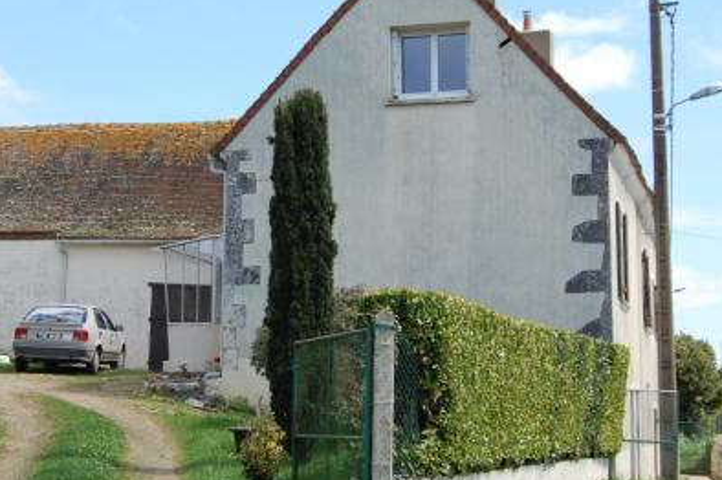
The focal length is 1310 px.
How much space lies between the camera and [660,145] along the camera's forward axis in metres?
23.8

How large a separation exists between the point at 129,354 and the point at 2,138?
28.6 feet

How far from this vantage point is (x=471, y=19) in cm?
2293

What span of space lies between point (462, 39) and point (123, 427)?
934 centimetres

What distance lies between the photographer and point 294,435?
13.3m

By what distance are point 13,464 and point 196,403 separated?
8.00 m

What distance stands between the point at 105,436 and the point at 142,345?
1368 cm

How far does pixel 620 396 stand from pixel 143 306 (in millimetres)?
12347

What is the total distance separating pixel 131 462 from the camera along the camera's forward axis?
622 inches

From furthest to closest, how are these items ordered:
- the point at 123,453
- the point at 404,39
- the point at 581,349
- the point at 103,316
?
1. the point at 103,316
2. the point at 404,39
3. the point at 581,349
4. the point at 123,453

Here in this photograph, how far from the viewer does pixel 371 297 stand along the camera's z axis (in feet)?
40.5

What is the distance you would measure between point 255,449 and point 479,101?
35.5ft

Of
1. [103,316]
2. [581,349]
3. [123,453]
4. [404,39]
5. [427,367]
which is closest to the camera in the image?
[427,367]

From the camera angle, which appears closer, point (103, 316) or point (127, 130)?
point (103, 316)

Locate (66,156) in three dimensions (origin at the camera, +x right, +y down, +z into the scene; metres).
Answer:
(-7.79, -2.21, 34.15)

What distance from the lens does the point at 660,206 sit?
2379 cm

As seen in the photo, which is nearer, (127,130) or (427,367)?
(427,367)

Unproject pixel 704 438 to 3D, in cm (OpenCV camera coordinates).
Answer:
(1441, 838, 5701)

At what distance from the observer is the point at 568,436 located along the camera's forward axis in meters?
18.8

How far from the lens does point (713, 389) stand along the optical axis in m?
44.2

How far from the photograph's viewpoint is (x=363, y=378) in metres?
11.3

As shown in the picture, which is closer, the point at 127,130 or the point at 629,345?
the point at 629,345

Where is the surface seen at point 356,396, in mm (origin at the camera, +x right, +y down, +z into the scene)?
(-45, 1382, 11610)
